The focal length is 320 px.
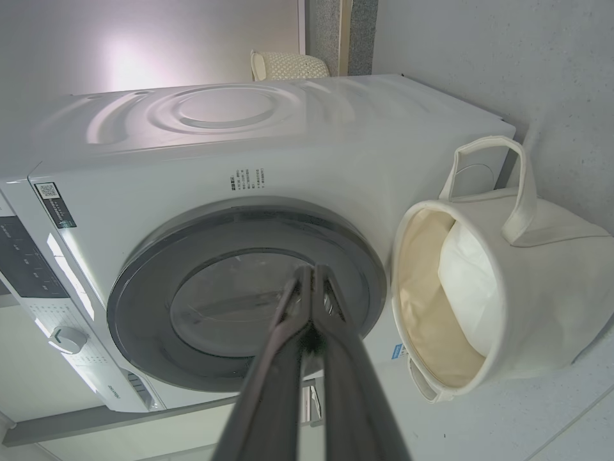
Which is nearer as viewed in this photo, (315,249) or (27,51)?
(315,249)

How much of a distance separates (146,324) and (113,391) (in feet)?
0.891

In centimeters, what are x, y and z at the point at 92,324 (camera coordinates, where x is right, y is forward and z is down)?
(-35.5, 52.1, 15.5)

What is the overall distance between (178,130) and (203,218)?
0.167 meters

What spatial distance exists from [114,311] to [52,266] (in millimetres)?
105

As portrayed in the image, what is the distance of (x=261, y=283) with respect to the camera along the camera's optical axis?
574 millimetres

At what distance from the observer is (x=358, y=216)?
1.659 ft

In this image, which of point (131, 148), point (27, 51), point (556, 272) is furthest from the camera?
point (27, 51)

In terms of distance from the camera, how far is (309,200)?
1.551ft

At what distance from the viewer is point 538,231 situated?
361 millimetres

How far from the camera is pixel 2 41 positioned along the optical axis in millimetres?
966

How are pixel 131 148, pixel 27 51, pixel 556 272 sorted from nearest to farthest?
pixel 556 272 → pixel 131 148 → pixel 27 51

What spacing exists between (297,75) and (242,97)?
0.438 metres

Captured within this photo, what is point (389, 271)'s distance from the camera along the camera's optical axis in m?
0.583

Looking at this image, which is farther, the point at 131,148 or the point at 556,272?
the point at 131,148

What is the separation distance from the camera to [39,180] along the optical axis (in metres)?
0.370

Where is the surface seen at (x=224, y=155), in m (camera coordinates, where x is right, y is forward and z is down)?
(-0.112, 0.427, -0.101)

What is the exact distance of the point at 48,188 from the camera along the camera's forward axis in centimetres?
37.8

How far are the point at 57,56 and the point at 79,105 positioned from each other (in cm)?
64.1

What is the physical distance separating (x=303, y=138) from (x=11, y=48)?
118.0 cm

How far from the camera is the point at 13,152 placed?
1.408 ft

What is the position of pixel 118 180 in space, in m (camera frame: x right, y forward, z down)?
(-0.239, 0.400, -0.063)

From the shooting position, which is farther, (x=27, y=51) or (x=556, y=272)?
(x=27, y=51)
